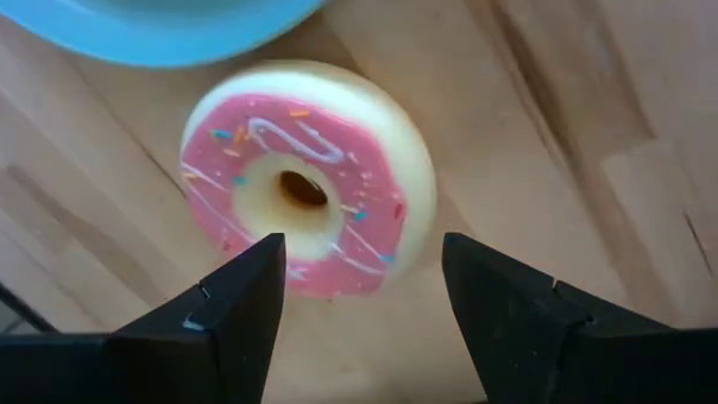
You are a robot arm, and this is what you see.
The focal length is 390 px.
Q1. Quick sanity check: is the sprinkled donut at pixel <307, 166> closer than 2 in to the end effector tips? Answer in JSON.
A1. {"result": true}

